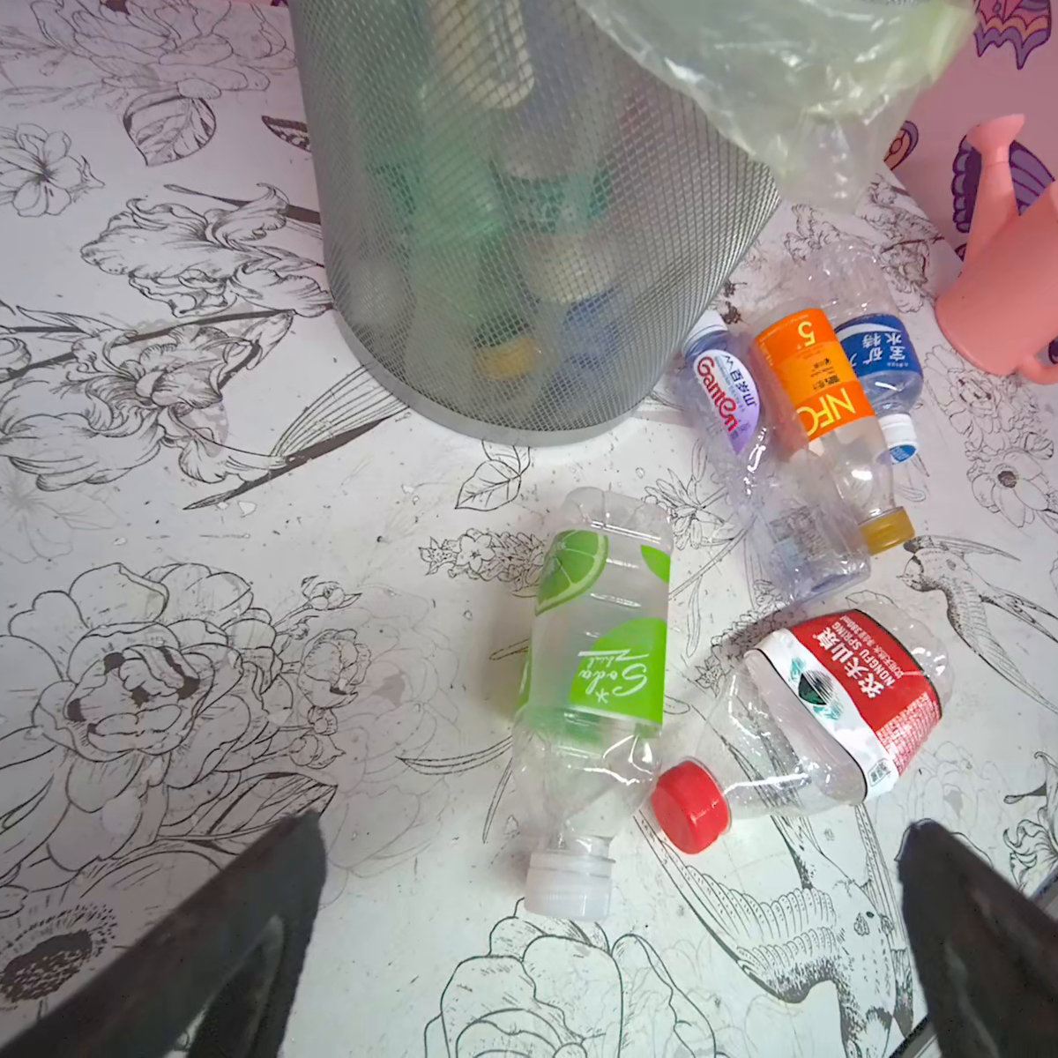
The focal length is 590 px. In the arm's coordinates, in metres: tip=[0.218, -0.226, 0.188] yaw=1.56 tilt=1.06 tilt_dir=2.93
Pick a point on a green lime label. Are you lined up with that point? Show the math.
Green lime label: pixel (621, 666)
Where the gripper would land if it went straight down: (463, 888)
Offset right in the image ≈ 0.045 m
Offset up in the image ≈ 0.071 m
Image right, in the arm's axes = (cos(yaw), sin(yaw)) = (cos(1.56), sin(1.56)) = (0.011, 1.000)
Image up, in the arm's axes = (-sin(yaw), cos(yaw)) = (-1.000, 0.011)
Move = offset right · image right + offset up · image up = 0.045 · (0.011, 1.000) + 0.071 · (-1.000, 0.011) = (-0.071, 0.046) m
Goal = tip + move = (0.218, -0.226) + (-0.071, 0.046) = (0.147, -0.180) m
Distance to move = √((-0.071)² + 0.046²) = 0.085 m
Lined up (within 0.02 m)? 0.085 ≥ 0.02, so no
